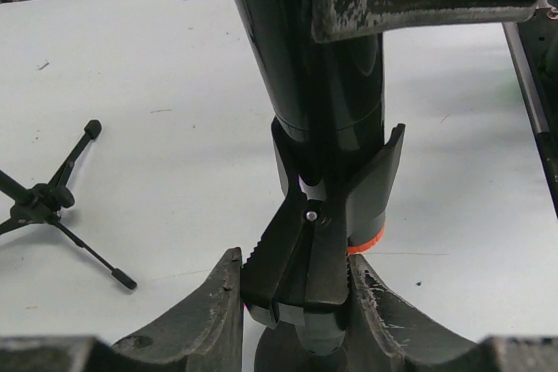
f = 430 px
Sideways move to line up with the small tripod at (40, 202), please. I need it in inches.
It's 9.5 in left.

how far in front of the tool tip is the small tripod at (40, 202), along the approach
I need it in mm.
The small tripod at (40, 202) is 175 mm ahead.

